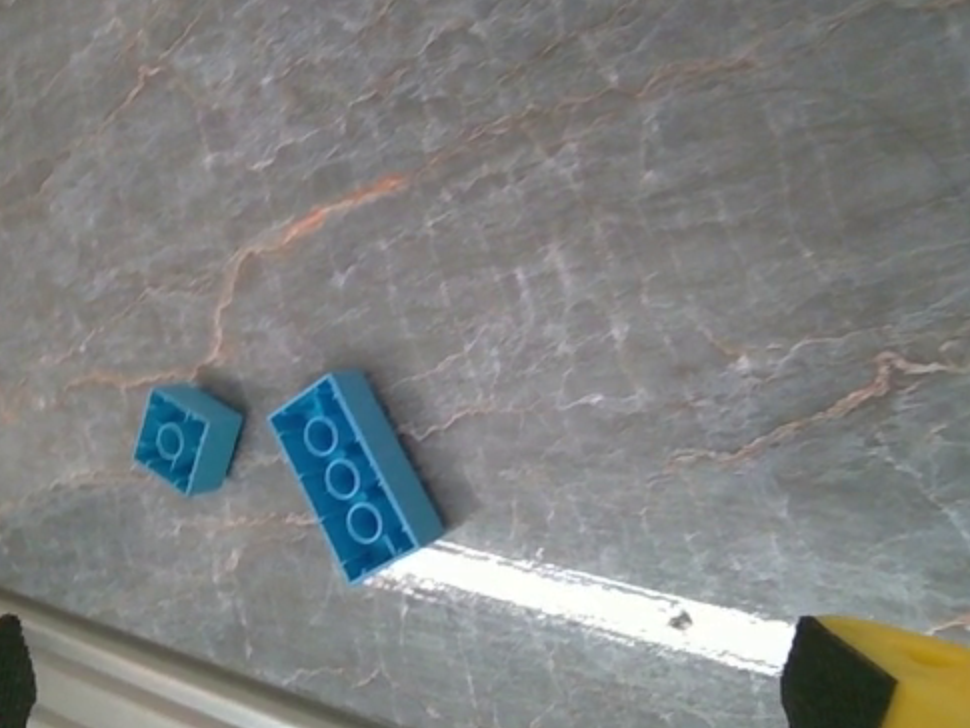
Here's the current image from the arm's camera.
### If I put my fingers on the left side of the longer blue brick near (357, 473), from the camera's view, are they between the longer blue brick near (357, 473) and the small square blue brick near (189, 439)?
Yes.

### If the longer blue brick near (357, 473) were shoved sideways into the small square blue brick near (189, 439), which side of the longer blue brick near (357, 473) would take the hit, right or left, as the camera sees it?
Left.

